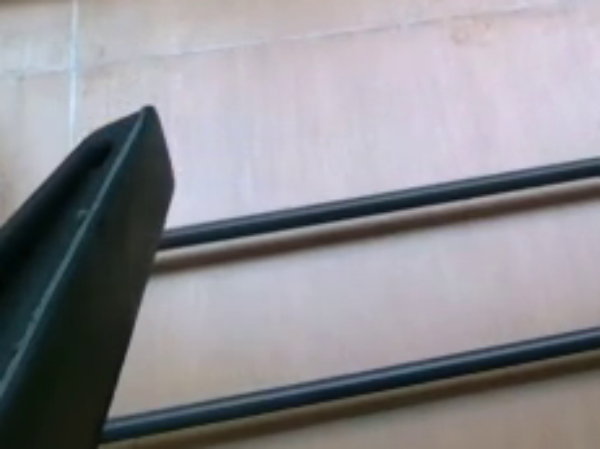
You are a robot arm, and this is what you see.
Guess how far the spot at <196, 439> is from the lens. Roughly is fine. about 70 cm
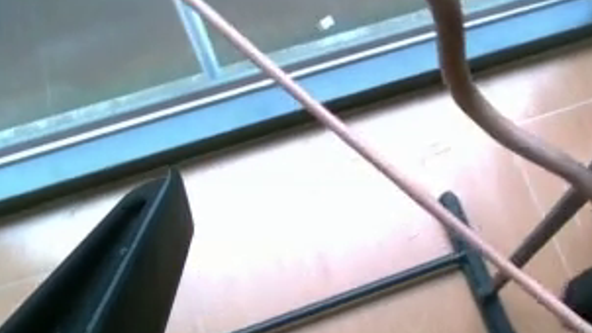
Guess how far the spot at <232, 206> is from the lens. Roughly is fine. about 123 cm
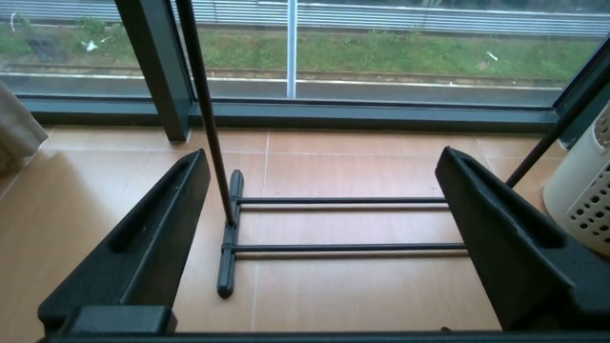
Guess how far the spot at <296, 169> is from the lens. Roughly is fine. about 95 cm
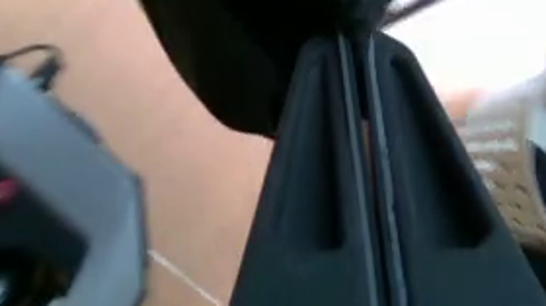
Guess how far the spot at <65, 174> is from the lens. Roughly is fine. about 85 cm
